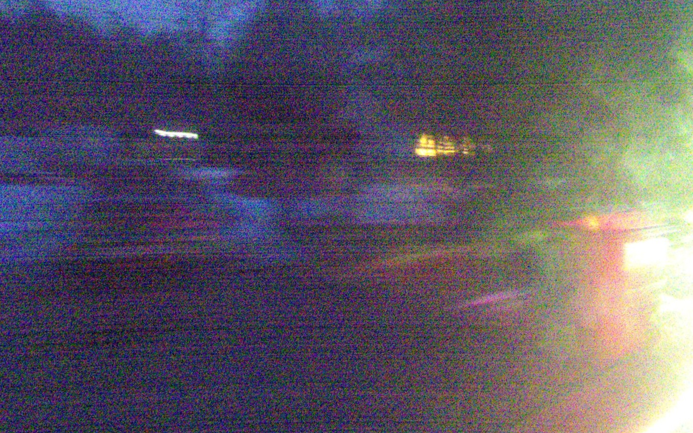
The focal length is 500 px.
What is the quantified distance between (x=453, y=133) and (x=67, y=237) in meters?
5.09

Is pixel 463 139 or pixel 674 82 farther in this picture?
pixel 674 82

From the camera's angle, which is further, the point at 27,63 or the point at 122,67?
the point at 122,67

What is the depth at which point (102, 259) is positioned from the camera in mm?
5481

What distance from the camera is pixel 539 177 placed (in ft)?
28.3

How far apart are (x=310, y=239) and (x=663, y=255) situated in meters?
5.09

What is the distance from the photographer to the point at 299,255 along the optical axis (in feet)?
24.5

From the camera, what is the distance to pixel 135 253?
18.0 feet

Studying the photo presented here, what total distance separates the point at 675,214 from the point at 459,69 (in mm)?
8109

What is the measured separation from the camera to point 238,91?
809 inches

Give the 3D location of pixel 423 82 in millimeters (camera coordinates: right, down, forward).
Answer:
(1069, -1797, 6831)

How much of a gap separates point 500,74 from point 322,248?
3.68m

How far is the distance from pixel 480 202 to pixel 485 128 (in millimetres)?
1122

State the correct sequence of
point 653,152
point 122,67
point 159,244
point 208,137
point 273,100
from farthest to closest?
point 122,67 > point 273,100 > point 653,152 > point 208,137 > point 159,244

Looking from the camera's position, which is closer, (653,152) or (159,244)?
(159,244)

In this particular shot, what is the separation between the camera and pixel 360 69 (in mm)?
7302

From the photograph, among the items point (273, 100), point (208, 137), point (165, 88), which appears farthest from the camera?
point (165, 88)

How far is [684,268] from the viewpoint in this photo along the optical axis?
6.53 meters

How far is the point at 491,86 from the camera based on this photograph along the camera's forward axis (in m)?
7.43

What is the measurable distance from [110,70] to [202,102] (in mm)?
18401

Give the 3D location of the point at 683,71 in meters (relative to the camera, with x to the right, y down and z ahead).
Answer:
(7.47, -3.08, 10.51)

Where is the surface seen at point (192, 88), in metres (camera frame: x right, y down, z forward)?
(-16.55, -13.27, 54.10)

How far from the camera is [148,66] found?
6180 centimetres
